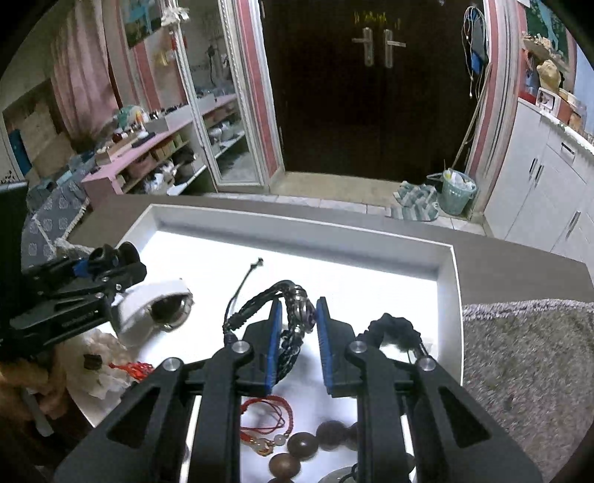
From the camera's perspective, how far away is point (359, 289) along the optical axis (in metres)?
0.18

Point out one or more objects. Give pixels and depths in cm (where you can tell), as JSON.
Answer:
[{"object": "black hair tie", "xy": [394, 327]}, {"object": "tray", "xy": [297, 227], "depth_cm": 20.3}, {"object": "black braided leather bracelet", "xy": [293, 316]}, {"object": "red cord bracelet", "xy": [267, 420]}]

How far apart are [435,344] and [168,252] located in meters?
0.28

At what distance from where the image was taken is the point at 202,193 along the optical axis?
5.583 feet

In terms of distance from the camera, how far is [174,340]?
6.42 inches

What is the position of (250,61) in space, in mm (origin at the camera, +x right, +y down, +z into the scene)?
(-286, -1110, 1037)

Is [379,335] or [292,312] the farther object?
[379,335]

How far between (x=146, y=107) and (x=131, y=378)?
196.4 centimetres

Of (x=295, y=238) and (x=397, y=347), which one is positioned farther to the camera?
(x=295, y=238)

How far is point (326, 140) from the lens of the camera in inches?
61.01

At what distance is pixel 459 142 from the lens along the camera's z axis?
118.5cm

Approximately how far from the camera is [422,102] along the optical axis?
1.10m

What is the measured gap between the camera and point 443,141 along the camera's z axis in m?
1.24

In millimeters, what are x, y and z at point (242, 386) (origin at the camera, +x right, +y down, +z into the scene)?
(-18, 46, 62)

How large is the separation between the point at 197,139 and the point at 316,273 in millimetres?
1562

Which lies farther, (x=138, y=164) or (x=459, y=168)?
(x=459, y=168)

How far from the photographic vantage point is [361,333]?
0.518 ft

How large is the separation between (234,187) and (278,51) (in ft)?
3.52
